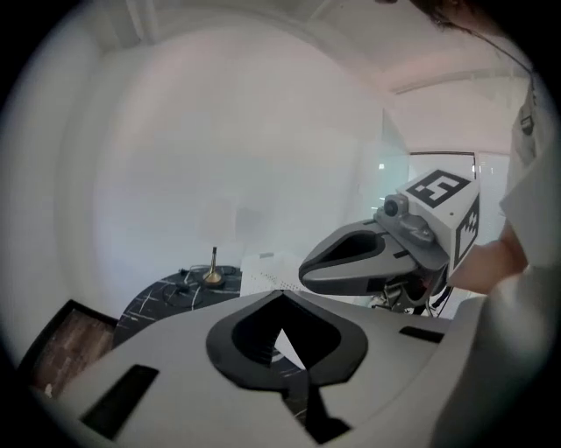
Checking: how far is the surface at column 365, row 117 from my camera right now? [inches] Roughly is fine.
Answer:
34 inches
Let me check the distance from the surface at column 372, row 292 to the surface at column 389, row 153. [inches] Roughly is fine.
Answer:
64 inches
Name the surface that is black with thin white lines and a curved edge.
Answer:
A black marble-patterned tabletop
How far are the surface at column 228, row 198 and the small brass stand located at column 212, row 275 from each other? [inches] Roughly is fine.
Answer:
14 inches
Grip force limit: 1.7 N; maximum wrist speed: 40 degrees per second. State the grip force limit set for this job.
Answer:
The grip force limit is 1.7 N.
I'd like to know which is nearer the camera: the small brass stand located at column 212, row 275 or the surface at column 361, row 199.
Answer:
The small brass stand located at column 212, row 275
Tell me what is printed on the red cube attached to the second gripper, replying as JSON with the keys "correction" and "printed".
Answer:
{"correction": "the cube is white, not red", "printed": "black and white square marker patterns"}
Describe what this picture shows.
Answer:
A fisheye view from a gripper shows a second grey gripper held by a person, with a dark table carrying a small gold-coloured object against a plain white wall.
